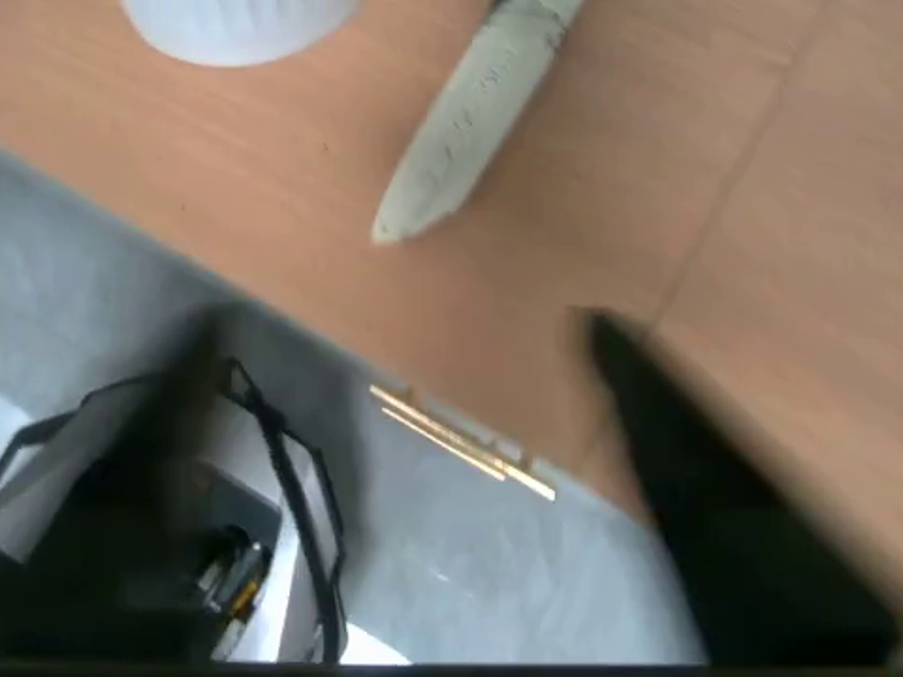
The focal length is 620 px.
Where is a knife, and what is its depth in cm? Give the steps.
Position in the image: (480, 117)
Edge pixels: (439, 96), (506, 138)
Size in the image = sqrt((506 - 439)^2 + (138 - 96)^2) = 79 px
Physical size ≈ 4.3 cm
Distance = focal length * physical size / size in the image = 620 * 4.3 / 79 = 33.7 cm
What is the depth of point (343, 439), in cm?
104.5
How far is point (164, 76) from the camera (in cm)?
34.1
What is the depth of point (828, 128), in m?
0.314
